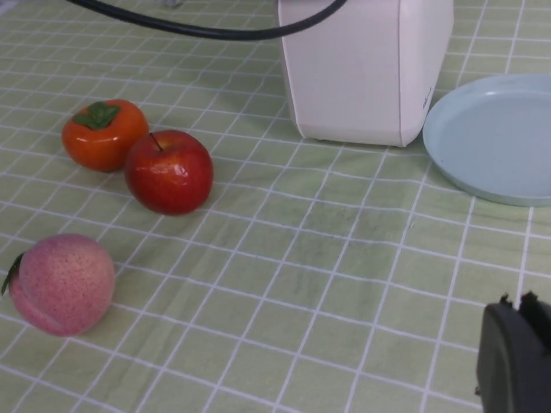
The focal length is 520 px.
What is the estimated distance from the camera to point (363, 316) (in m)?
0.40

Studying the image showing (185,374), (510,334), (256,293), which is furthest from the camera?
(256,293)

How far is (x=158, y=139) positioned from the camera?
503 millimetres

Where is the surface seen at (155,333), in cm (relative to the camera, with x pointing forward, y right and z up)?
(43.5, -9.8, -10.4)

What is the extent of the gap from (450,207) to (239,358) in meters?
0.23

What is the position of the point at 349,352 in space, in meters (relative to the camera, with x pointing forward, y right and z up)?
(0.383, 0.055, -0.109)

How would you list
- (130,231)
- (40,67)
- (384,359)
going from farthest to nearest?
(40,67), (130,231), (384,359)

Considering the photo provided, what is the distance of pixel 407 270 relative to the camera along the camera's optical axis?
0.42m

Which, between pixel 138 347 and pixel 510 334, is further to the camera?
pixel 138 347

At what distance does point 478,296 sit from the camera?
39.1 centimetres

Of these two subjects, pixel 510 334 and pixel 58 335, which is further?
pixel 58 335

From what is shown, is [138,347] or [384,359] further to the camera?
[138,347]

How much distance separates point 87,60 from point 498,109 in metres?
0.61

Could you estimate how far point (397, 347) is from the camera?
37.7cm

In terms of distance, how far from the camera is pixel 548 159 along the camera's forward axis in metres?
0.47

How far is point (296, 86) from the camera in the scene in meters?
0.50

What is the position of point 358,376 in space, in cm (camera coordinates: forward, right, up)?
(36.8, 5.9, -12.1)

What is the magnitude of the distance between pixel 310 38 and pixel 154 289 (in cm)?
26.1

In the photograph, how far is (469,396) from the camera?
1.113ft

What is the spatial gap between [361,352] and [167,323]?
0.16 m

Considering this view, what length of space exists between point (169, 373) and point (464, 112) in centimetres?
39.1

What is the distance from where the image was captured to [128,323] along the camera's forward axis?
449 mm

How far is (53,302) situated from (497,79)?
483mm
